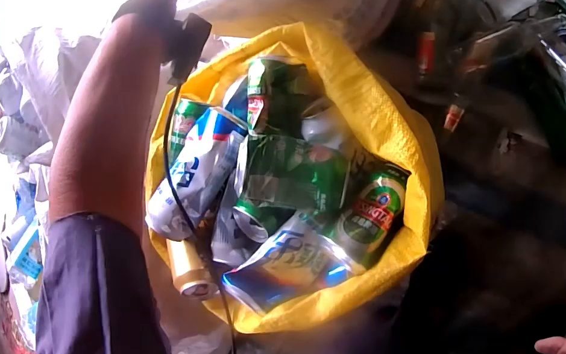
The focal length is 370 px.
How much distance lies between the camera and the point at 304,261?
410mm

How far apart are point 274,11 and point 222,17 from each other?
7.4 centimetres

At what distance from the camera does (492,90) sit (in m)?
0.60

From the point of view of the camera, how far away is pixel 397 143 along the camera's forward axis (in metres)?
0.33

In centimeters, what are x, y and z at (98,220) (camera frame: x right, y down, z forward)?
(-11.7, 3.2, 21.6)

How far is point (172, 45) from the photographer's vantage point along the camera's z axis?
1.038 ft

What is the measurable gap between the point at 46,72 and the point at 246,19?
33.1 cm

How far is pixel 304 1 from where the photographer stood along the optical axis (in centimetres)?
48.2

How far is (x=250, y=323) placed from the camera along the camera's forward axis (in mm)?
422

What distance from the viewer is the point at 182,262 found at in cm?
45.0

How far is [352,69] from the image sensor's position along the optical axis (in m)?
0.36

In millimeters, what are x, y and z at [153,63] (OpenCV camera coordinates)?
(-111, -90, 288)

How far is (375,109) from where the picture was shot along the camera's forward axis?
1.103 ft

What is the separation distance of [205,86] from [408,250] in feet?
1.16

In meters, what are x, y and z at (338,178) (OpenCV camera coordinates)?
(0.056, 0.001, 0.374)
